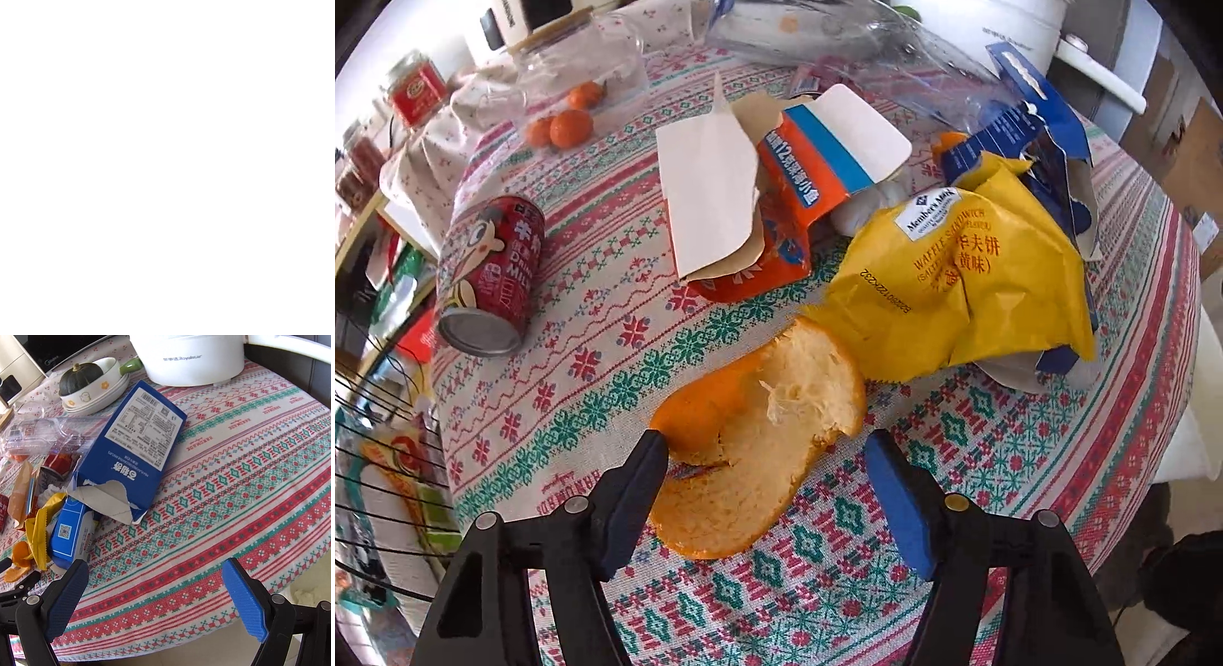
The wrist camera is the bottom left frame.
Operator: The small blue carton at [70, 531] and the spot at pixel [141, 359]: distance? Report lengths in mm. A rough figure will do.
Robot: 330
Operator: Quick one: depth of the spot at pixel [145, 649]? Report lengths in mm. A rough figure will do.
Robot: 147
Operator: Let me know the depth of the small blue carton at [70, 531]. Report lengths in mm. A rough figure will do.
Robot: 182
